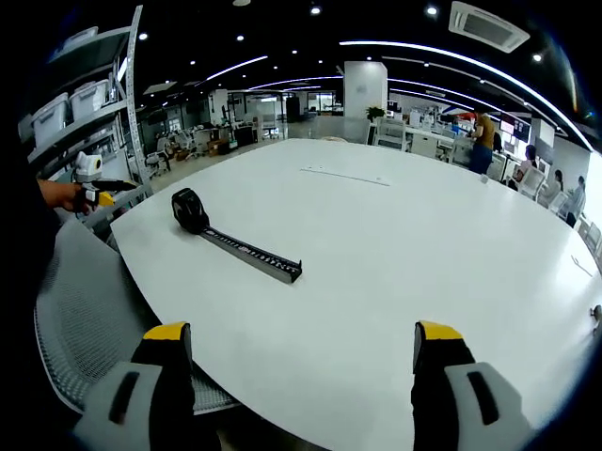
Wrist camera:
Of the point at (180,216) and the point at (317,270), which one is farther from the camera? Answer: the point at (180,216)
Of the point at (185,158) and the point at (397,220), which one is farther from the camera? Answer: the point at (185,158)
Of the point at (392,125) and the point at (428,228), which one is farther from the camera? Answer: the point at (392,125)
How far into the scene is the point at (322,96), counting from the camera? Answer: 503.6cm
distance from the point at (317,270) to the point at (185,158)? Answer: 529.1cm
